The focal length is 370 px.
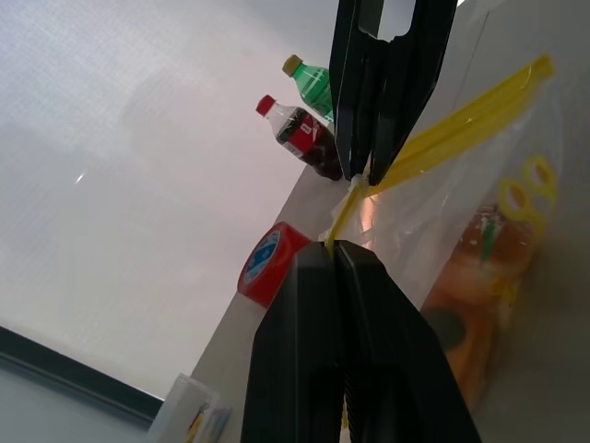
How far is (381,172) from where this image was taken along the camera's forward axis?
119 millimetres

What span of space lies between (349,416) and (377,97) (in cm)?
8.8

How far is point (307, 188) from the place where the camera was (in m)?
0.71

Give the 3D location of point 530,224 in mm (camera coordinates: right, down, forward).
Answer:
(134, -1, 204)

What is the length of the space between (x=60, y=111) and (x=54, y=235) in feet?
0.89

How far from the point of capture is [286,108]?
1.884 feet

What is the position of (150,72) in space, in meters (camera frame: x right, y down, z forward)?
(-0.327, -0.350, 0.818)

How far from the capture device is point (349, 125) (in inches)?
4.49

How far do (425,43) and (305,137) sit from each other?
1.554 ft

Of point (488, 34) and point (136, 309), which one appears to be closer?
point (488, 34)

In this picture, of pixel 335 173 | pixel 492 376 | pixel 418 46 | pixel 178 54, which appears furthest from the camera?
pixel 178 54

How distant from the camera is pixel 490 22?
438mm

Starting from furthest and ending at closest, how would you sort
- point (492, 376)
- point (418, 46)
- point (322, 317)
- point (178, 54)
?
point (178, 54)
point (492, 376)
point (418, 46)
point (322, 317)

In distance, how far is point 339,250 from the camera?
89 mm

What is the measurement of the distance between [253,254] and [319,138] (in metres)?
0.21

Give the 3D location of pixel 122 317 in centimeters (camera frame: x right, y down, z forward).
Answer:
(-39.6, 21.0, 83.2)

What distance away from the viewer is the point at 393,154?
11.7 cm

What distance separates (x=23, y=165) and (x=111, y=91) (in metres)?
0.24

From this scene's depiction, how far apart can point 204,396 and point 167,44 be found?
0.75 m

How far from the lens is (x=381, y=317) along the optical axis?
0.07 m

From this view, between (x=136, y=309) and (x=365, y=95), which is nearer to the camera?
(x=365, y=95)

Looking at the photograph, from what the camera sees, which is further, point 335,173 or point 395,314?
point 335,173

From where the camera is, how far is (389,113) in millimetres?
110
